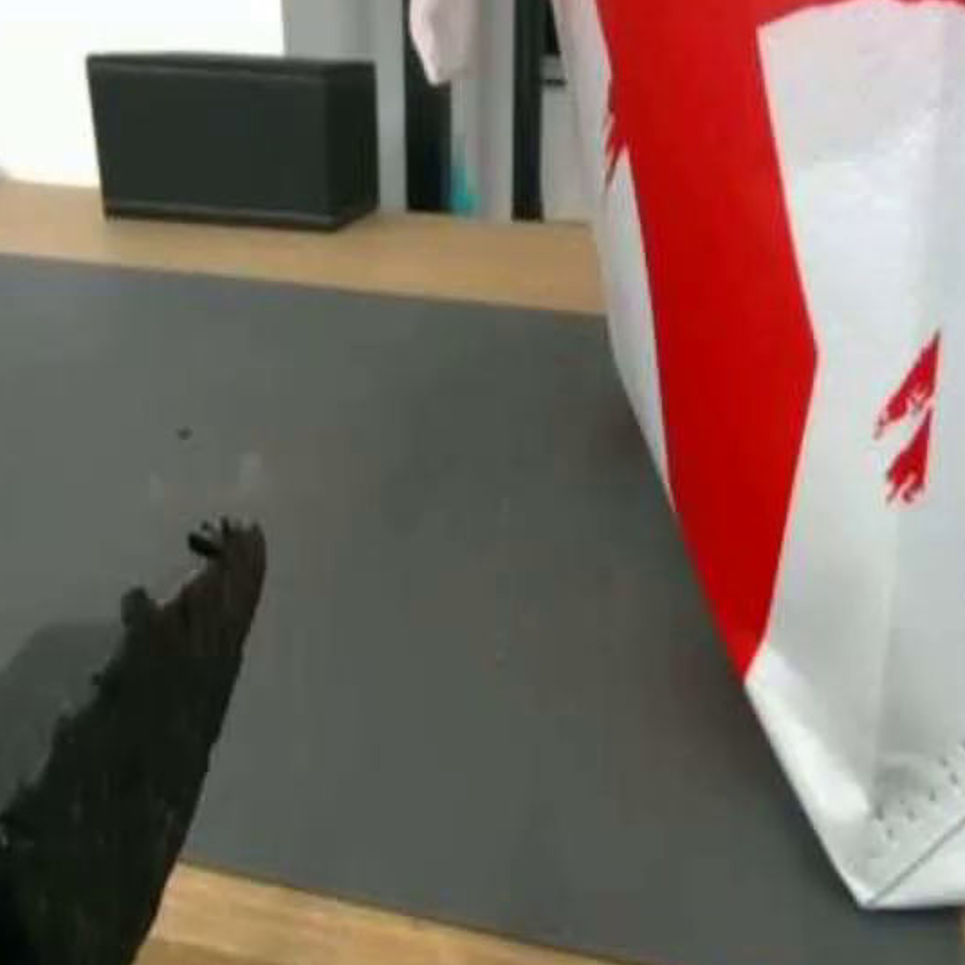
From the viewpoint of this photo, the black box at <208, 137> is 70.8 cm away.
